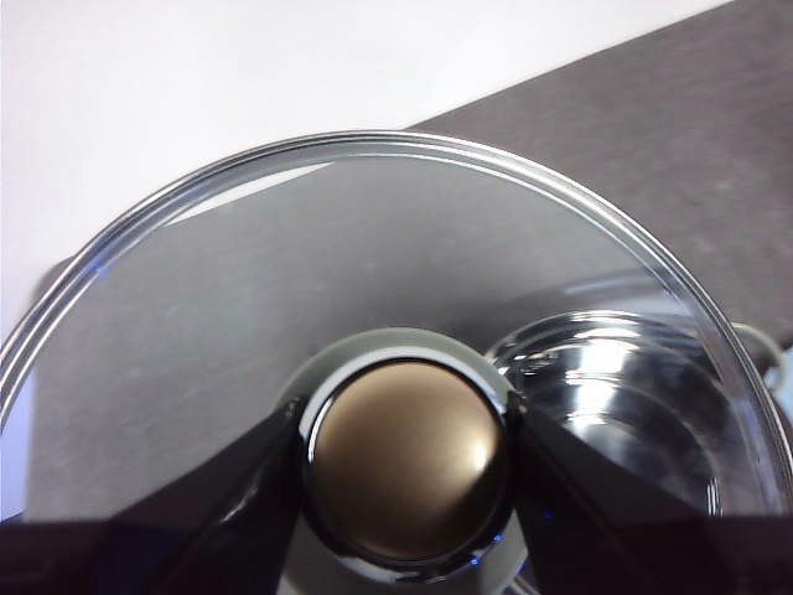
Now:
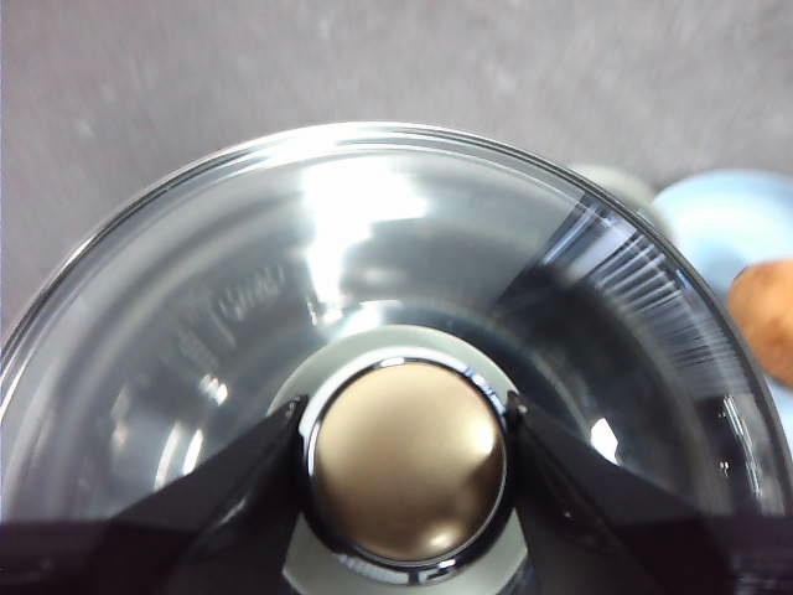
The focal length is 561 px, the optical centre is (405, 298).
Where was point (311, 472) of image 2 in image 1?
moved
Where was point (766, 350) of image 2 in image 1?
out of view
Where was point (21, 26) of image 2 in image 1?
[408, 199]
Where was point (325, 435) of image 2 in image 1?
moved
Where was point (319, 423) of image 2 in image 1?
moved
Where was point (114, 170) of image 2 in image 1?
[453, 285]
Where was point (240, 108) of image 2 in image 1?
[526, 255]
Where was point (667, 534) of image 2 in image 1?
on the gripper
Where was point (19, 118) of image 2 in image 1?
[405, 251]
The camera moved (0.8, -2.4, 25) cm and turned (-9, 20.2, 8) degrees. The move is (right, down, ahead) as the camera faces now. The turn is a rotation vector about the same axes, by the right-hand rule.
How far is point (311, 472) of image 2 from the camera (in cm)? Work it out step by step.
In image 1: it moved, so can't triangulate
Depth ≈ 10.4 cm
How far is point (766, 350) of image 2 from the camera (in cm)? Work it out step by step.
In image 1: out of view, so can't triangulate
Depth ≈ 31.2 cm
